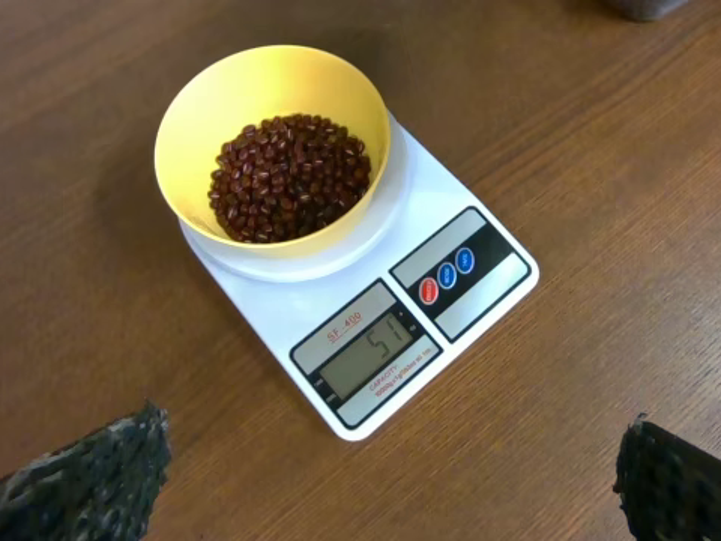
> Of point (190, 161) and point (129, 71), which lies nearer to the camera?
Pretty sure it's point (190, 161).
> What depth does the camera see point (286, 513) at?
About 0.265 meters from the camera.
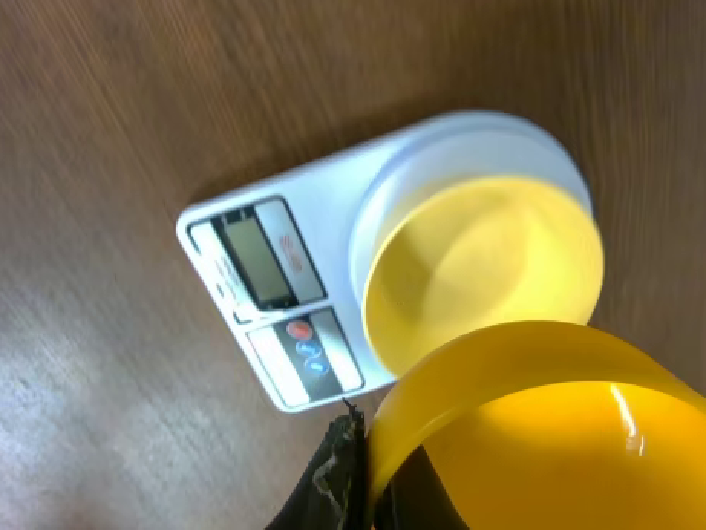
> Of point (683, 129) and point (303, 173), which lies nearer to the camera?
Pretty sure it's point (303, 173).
> What depth does the camera see point (429, 72) at?
About 0.264 meters from the camera.
